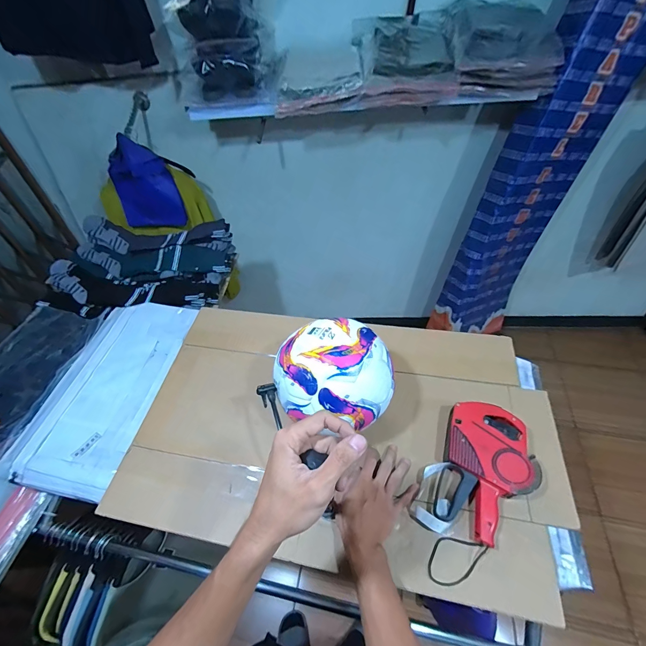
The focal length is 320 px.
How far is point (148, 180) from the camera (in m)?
1.282
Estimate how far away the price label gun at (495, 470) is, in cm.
54.5
